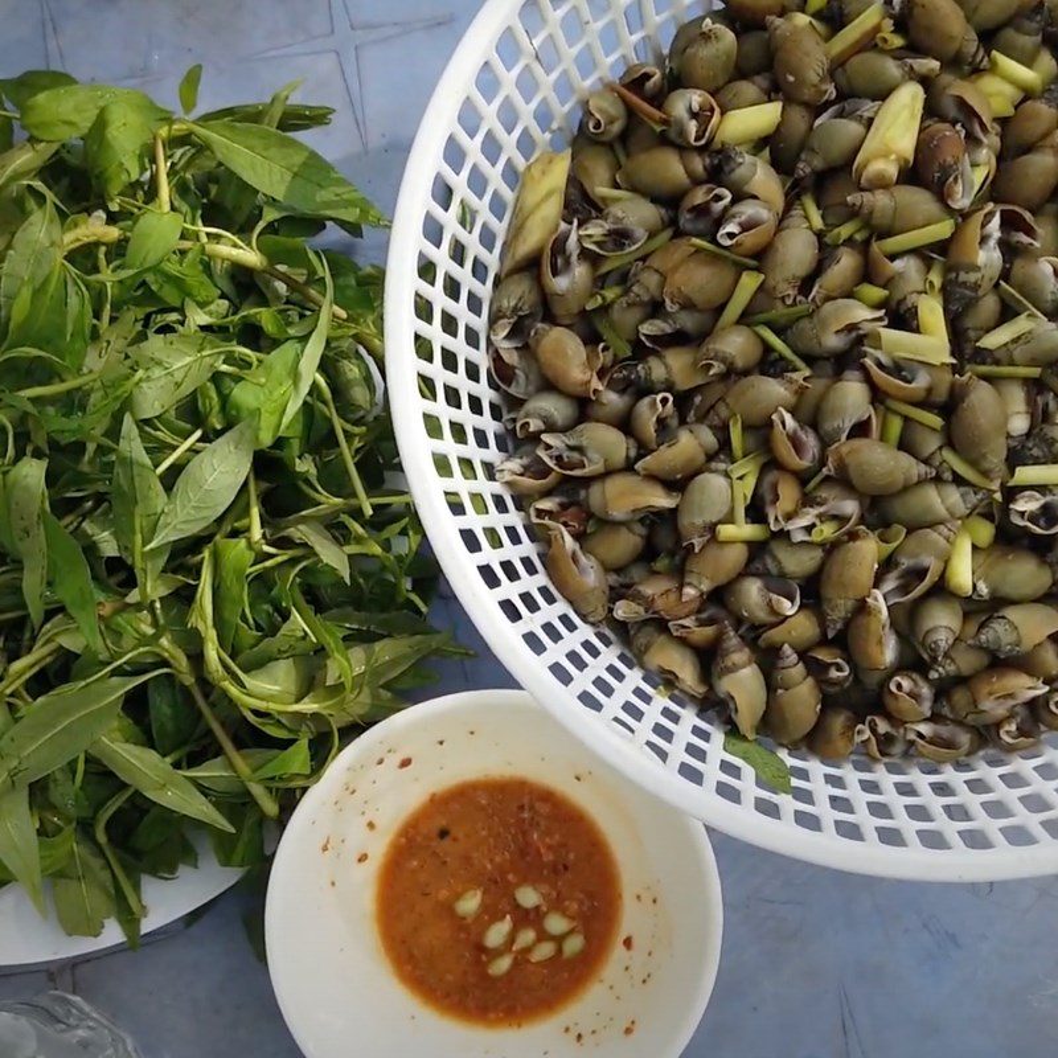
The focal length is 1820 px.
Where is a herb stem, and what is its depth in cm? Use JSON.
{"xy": [230, 749], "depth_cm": 49.2}
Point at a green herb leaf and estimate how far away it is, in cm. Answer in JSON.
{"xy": [286, 171], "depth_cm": 48.7}
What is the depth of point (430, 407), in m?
0.459
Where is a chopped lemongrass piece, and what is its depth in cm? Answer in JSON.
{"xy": [915, 238], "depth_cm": 46.5}
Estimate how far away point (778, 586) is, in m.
0.470
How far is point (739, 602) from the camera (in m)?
0.471
